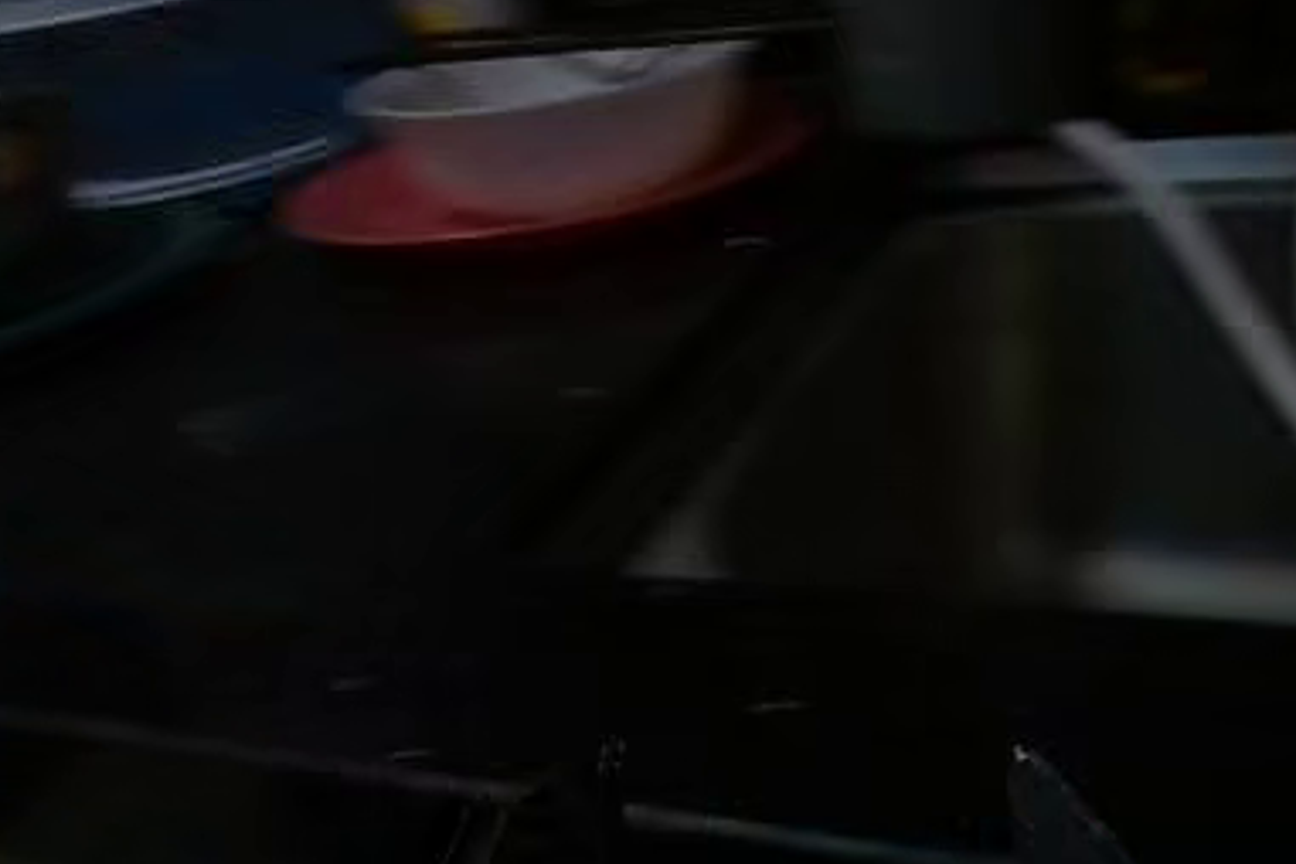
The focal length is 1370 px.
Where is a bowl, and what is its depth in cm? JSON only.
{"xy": [539, 137], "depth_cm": 49.8}
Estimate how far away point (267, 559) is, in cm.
32.4
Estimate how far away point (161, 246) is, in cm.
54.3
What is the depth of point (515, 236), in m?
0.494
